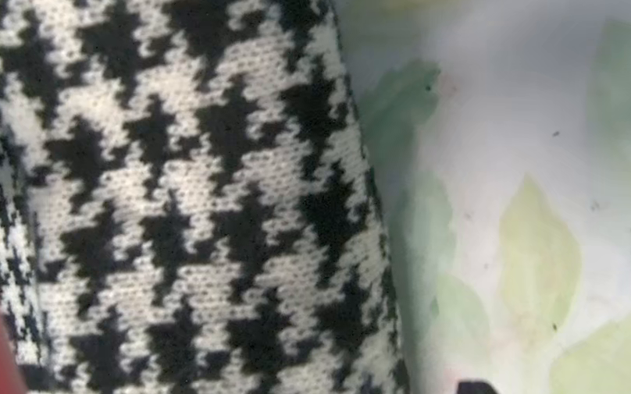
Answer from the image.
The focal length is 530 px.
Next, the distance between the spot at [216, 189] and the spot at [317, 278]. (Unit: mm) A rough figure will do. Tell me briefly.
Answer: Around 33 millimeters, point to point.
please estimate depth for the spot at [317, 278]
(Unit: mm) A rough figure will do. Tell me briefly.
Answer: Somewhere near 137 millimeters.
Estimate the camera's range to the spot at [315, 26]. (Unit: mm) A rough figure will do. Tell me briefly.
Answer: About 128 millimeters from the camera.
